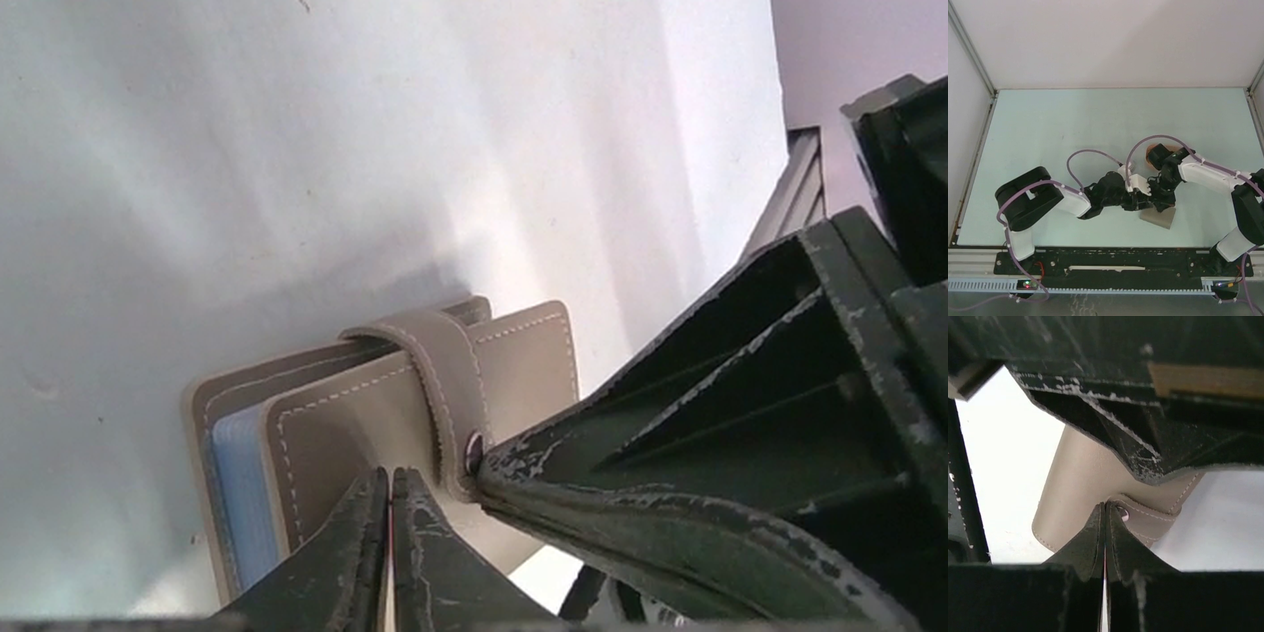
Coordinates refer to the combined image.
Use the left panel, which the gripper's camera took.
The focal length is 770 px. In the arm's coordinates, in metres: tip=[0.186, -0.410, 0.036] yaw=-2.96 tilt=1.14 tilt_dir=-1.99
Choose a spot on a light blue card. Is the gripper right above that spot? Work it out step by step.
Light blue card: at (239, 477)
Spot straight below the gripper: (384, 482)
Offset right in the picture ≈ -0.024 m
Offset up in the picture ≈ 0.002 m
Picture right, in the arm's axes = (cos(yaw), sin(yaw)) = (cos(-2.96), sin(-2.96)) = (-0.984, -0.181)
Picture up, in the arm's axes = (-sin(yaw), cos(yaw)) = (0.181, -0.984)
Move = offset right · picture right + offset up · picture up = -0.024 · (-0.984, -0.181) + 0.002 · (0.181, -0.984) = (0.024, 0.002) m
Target = tip + move = (0.186, -0.410) + (0.024, 0.002) = (0.210, -0.408) m
Distance to move = √(0.024² + 0.002²) = 0.024 m
Lined up (within 0.02 m)? 0.024 ≥ 0.02, so no
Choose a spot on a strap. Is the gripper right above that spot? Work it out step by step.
Strap: at (446, 371)
Spot straight below the gripper: (384, 482)
Offset right in the picture ≈ 0.019 m
Offset up in the picture ≈ 0.021 m
Picture right, in the arm's axes = (cos(yaw), sin(yaw)) = (cos(-2.96), sin(-2.96)) = (-0.984, -0.181)
Picture up, in the arm's axes = (-sin(yaw), cos(yaw)) = (0.181, -0.984)
Move = offset right · picture right + offset up · picture up = 0.019 · (-0.984, -0.181) + 0.021 · (0.181, -0.984) = (-0.015, -0.024) m
Target = tip + move = (0.186, -0.410) + (-0.015, -0.024) = (0.171, -0.434) m
Distance to move = √((-0.015)² + (-0.024)²) = 0.028 m
Lined up (within 0.02 m)? 0.028 ≥ 0.02, so no
